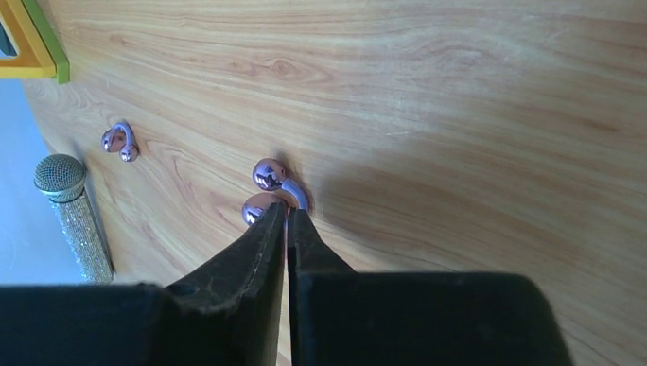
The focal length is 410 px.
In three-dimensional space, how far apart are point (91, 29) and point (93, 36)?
about 0.004 meters

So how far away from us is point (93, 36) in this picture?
about 0.262 meters

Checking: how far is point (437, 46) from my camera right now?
about 0.094 meters

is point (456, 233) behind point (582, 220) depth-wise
yes

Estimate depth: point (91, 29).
about 0.259 meters

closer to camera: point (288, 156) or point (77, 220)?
point (288, 156)

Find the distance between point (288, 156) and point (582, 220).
about 0.096 meters

